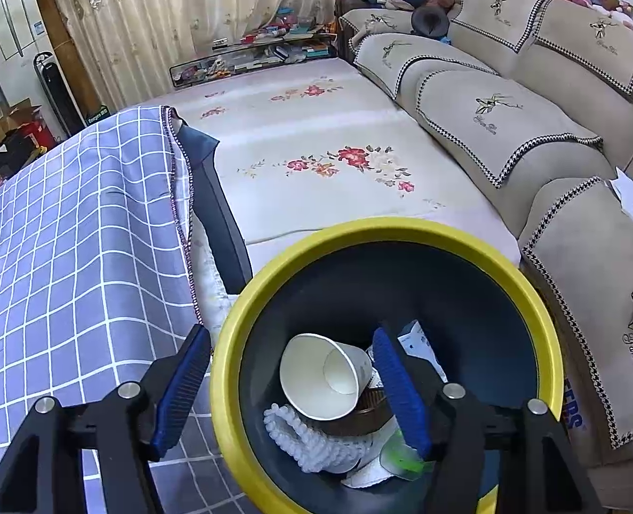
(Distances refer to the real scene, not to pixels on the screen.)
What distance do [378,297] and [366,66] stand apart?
167.7 centimetres

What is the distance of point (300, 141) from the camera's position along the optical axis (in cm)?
118.2

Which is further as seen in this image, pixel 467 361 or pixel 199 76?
pixel 199 76

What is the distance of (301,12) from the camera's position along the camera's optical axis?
6.340 feet

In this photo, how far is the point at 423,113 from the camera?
3.545ft

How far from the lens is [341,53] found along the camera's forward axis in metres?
1.896

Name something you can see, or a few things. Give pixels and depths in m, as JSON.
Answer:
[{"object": "white paper cup", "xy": [323, 376], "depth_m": 0.249}, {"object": "white knitted cloth", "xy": [319, 441], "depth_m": 0.194}]

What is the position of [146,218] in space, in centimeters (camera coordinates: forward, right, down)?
(23.5, -14.6, -3.3)

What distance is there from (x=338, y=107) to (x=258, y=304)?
1400 millimetres

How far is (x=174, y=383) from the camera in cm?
7.7

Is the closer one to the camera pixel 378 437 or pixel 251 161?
pixel 378 437

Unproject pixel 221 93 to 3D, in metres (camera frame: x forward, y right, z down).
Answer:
(1.656, -0.579, -1.023)

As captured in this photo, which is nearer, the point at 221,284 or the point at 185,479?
the point at 185,479

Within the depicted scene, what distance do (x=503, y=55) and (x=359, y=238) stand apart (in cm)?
158.8

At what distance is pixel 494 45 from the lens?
3.591ft

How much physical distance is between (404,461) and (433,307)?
0.506 feet

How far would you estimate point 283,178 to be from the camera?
3.383ft

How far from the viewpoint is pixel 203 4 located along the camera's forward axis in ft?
5.582
